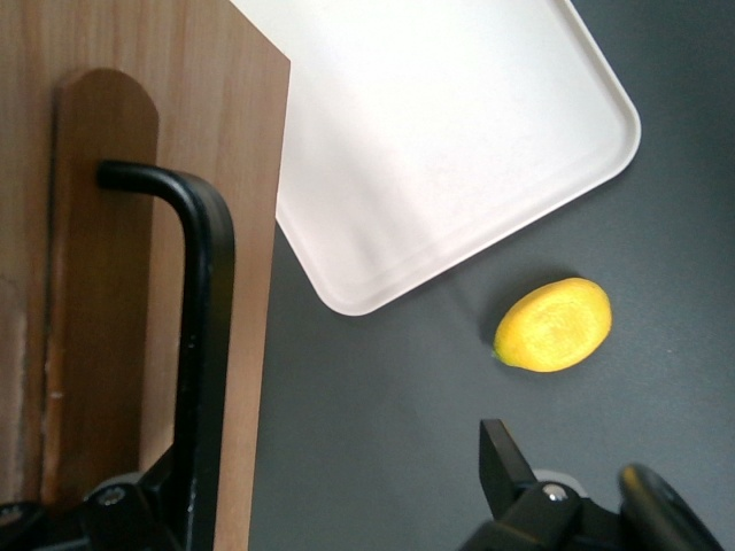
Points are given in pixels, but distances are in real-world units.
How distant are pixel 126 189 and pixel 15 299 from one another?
0.034 m

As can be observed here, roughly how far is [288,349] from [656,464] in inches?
11.92

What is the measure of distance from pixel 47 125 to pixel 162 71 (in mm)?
42

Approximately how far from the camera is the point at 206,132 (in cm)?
15.1

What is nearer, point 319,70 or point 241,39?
point 241,39

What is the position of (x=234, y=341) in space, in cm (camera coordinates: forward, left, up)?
(17.4, 5.5, -2.6)

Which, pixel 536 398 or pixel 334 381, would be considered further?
pixel 334 381

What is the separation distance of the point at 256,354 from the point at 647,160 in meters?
0.296

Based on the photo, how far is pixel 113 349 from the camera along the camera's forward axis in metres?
0.120

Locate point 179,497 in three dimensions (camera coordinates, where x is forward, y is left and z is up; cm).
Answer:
(10.8, 4.8, -5.5)

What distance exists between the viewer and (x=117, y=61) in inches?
4.50

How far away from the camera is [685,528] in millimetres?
83

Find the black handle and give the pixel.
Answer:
(202, 343)

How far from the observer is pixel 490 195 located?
0.336 metres

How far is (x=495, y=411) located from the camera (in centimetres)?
35.3

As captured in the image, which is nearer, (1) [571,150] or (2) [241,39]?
(2) [241,39]

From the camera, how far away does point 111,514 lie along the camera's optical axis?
90 millimetres

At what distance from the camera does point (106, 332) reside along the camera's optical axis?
11.7 cm
